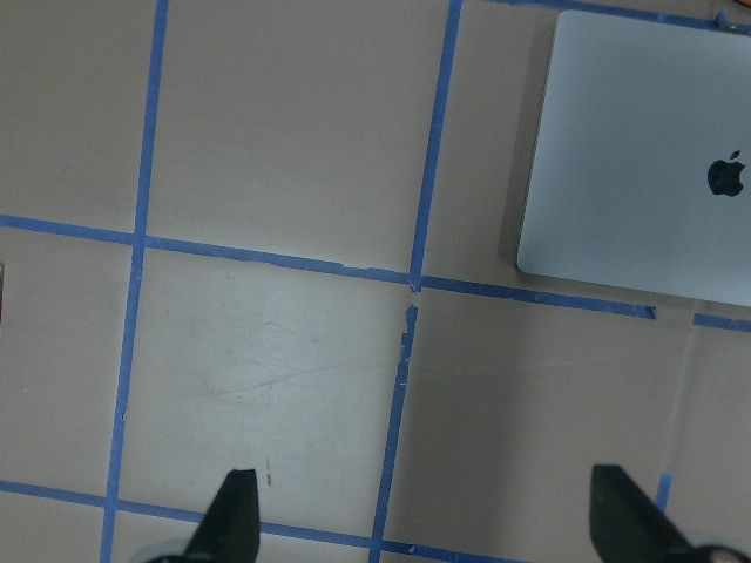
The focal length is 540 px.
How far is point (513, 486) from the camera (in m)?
0.472
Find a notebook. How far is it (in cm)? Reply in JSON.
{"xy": [647, 151], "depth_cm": 43.7}
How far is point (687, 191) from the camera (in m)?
0.439
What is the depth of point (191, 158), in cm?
45.2
